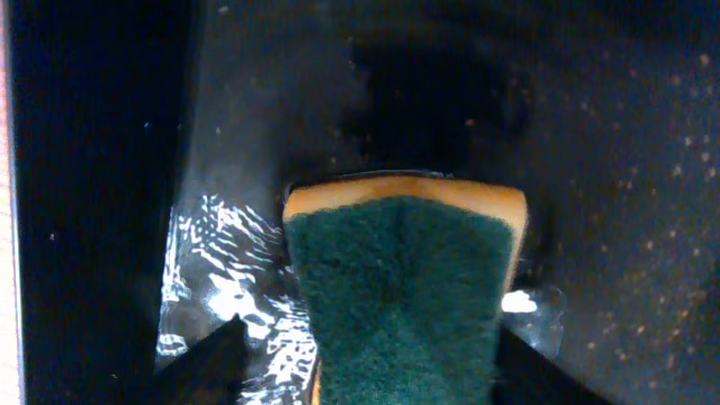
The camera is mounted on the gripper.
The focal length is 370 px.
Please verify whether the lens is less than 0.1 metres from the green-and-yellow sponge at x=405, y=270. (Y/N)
Y
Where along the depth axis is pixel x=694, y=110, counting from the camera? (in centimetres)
8.7 centimetres
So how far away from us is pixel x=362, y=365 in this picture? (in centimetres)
7.7 centimetres
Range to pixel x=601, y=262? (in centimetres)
10.0 centimetres
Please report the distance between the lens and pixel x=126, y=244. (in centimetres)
9.3 centimetres
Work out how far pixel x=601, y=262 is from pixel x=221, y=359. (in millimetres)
100 millimetres
